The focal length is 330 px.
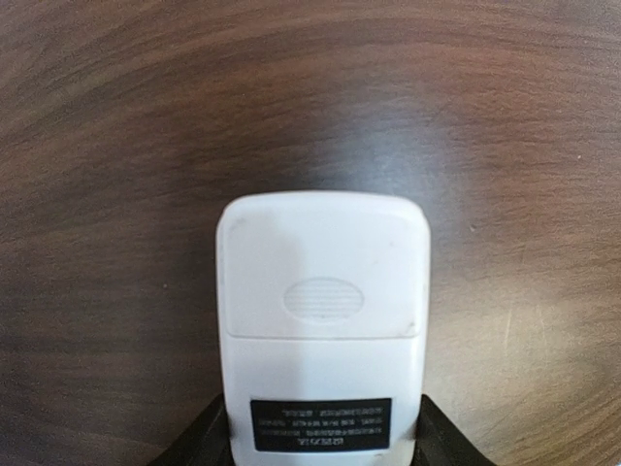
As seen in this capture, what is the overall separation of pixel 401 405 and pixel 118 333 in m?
0.101

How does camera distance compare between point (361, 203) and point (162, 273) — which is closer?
point (361, 203)

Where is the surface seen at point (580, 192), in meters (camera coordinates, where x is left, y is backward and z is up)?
(-0.110, -0.106, 0.021)

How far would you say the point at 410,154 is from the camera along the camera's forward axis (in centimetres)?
10.5

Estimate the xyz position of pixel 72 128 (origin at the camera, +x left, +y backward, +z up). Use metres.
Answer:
(0.103, -0.104, 0.047)

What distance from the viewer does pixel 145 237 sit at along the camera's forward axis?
0.104 meters

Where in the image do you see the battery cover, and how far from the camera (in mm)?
[322,267], 75 mm

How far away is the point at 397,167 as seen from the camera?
0.105 meters

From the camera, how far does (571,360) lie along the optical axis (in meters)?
0.105

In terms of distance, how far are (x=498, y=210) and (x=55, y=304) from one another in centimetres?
17.8

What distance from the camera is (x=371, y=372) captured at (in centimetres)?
7.5

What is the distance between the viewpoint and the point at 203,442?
66mm

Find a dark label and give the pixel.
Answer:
(320,424)

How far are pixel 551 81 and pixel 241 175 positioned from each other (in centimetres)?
13.7

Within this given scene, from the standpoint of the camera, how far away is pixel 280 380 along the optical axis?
75mm

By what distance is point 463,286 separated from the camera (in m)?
0.105

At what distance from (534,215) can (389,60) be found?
0.260ft

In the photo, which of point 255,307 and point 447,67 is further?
point 447,67

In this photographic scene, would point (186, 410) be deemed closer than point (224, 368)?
No

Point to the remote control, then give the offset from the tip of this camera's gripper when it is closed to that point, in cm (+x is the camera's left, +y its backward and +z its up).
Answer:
(322, 292), offset (0.0, 1.8, 4.1)
